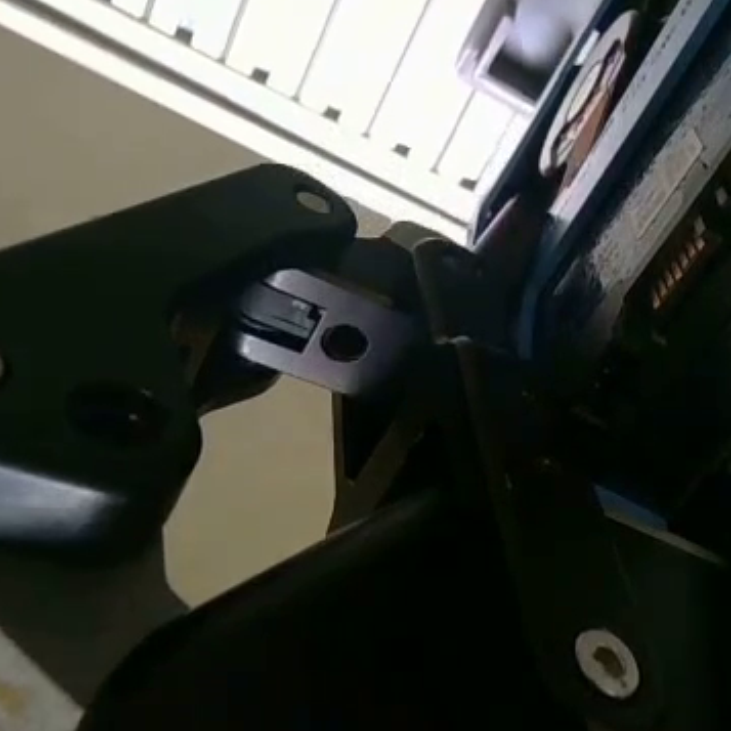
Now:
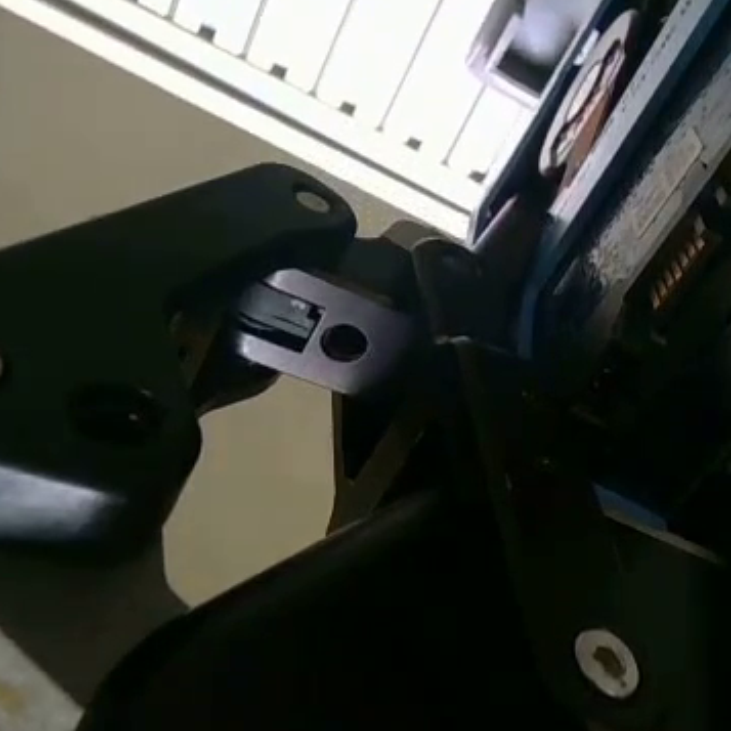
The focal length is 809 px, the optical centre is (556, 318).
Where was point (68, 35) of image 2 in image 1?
[39, 40]
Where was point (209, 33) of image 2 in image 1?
[186, 36]
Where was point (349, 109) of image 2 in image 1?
[333, 115]
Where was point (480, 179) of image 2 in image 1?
[471, 186]
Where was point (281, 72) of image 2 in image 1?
[263, 76]
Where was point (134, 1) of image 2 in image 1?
[107, 2]
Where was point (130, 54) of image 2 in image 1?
[104, 59]
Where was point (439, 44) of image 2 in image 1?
[426, 47]
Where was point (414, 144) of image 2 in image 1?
[402, 150]
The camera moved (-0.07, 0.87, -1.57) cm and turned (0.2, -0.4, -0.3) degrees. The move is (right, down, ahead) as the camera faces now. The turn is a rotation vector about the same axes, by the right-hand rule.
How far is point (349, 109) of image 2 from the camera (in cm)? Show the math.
Match in image 1: (333, 115)
Lens distortion: small
With the camera's turn undone = (333, 115) rotated by (-0.2, 0.4, 0.3) degrees = (340, 117)
Shift in x = 340 - 349 = -9 px, too small to triangulate
Depth by eye ≈ 44.7 cm
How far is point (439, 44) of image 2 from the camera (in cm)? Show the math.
Match in image 1: (426, 47)
Lens distortion: small
With the camera's turn undone = (426, 47) rotated by (-0.2, 0.4, 0.3) degrees = (433, 50)
Shift in x = 433 - 439 = -6 px, too small to triangulate
Depth by eye ≈ 42.6 cm
